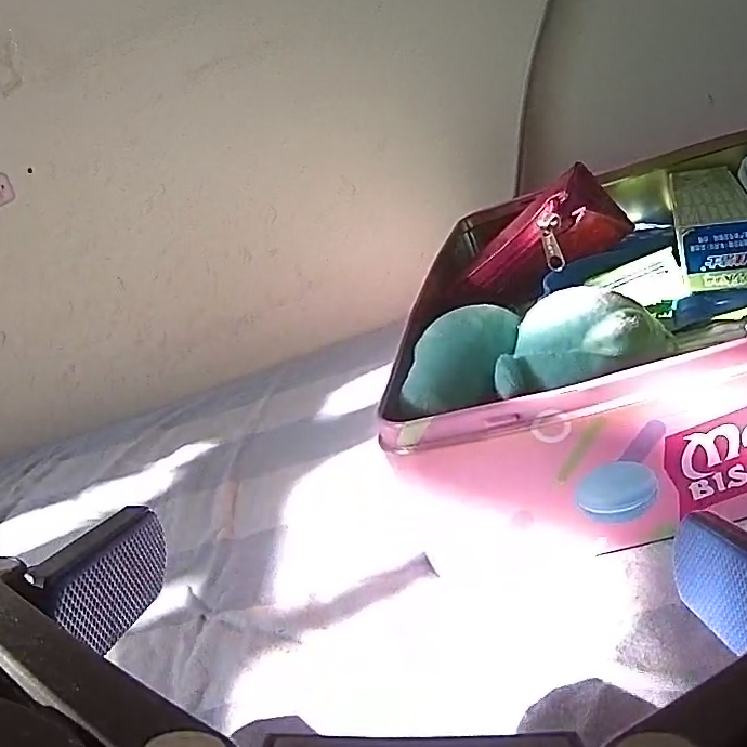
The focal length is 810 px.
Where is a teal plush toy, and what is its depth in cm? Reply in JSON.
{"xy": [458, 354], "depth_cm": 32.5}
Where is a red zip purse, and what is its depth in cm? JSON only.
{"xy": [572, 218], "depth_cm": 42.0}
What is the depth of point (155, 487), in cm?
48.0
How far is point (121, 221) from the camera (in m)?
0.58
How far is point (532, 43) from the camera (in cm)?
54.4
